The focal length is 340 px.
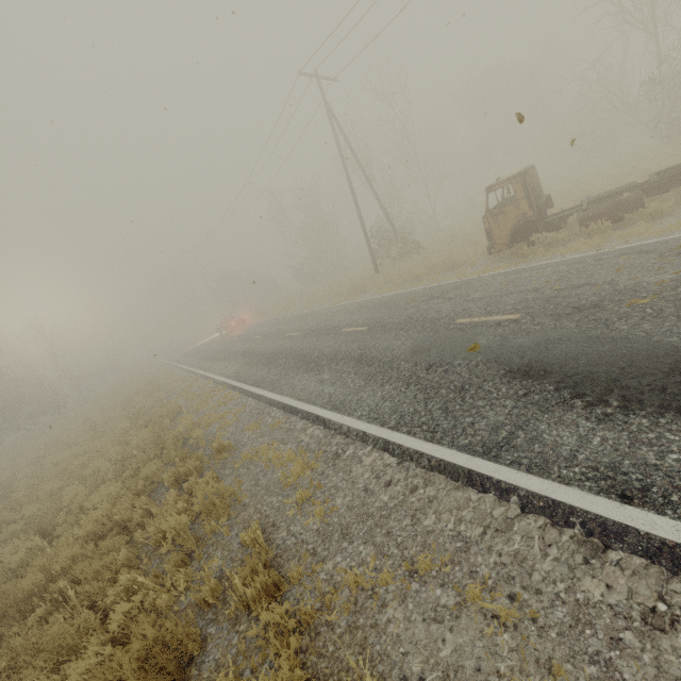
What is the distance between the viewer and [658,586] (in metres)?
2.35

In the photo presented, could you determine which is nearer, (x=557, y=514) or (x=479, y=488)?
(x=557, y=514)

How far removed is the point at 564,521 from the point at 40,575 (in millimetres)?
7547

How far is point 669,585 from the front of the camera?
232 centimetres

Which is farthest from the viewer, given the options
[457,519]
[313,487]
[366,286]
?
[366,286]

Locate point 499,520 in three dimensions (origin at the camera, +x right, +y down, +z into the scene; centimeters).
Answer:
(154, 175, 330)

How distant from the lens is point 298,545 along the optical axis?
4.21 metres

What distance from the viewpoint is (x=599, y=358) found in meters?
4.45

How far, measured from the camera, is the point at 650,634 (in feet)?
7.14

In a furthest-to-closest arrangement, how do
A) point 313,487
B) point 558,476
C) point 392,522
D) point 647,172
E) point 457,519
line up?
1. point 647,172
2. point 313,487
3. point 392,522
4. point 457,519
5. point 558,476

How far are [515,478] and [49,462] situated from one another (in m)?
17.2

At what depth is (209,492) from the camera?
5398 mm

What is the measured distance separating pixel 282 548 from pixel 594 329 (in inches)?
211

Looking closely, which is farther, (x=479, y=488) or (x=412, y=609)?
(x=479, y=488)

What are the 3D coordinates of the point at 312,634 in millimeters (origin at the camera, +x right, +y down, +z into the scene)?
(-257, 2678, 3100)

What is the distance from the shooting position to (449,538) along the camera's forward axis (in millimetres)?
3389

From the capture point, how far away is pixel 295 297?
32188 mm

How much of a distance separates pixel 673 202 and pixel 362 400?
9811 millimetres

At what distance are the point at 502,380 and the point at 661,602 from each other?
298cm

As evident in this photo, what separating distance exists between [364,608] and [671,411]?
349cm

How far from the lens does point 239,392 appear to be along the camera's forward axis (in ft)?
38.0

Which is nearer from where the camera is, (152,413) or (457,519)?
(457,519)
